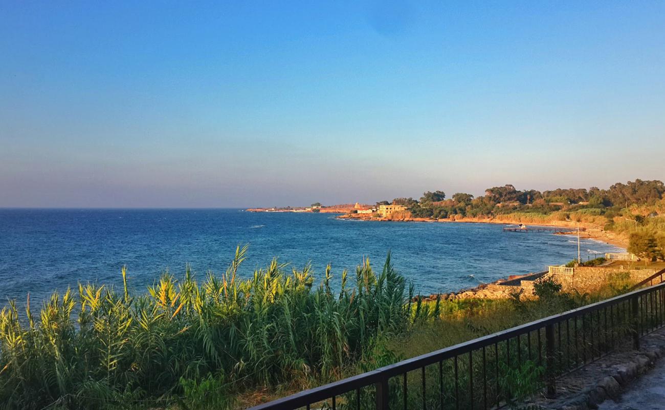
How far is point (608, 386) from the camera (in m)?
4.766
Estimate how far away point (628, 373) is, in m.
5.207
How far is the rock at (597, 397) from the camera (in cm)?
455.1
